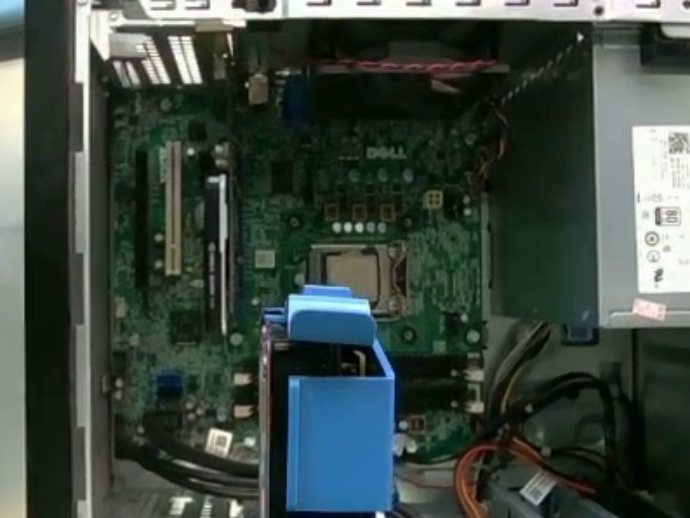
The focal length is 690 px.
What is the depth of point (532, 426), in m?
0.463
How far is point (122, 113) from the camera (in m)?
0.451
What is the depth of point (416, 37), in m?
0.312
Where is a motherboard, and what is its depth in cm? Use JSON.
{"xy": [212, 237], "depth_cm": 38.2}
